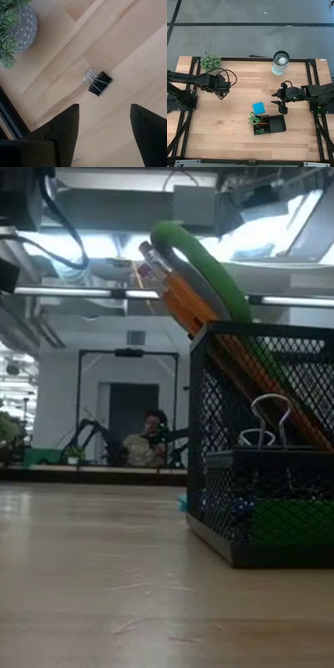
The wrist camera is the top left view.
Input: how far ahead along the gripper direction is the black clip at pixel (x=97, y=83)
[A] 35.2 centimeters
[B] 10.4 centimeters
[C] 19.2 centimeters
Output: [B] 10.4 centimeters
